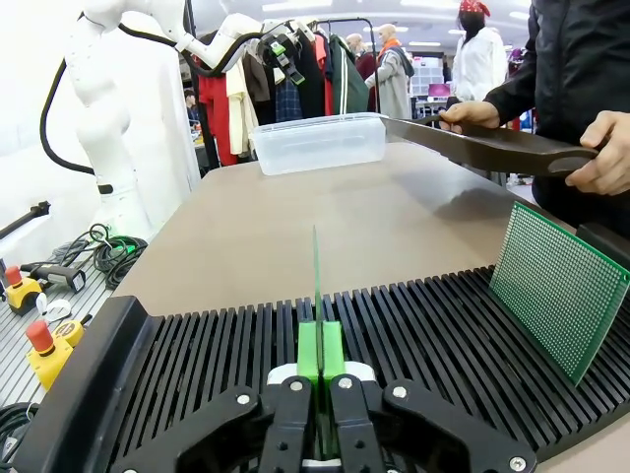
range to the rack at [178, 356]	9 inches
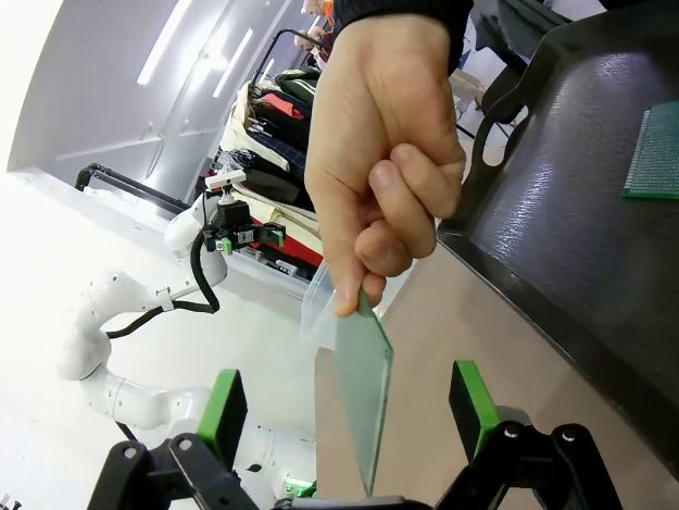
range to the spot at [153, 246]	71 inches
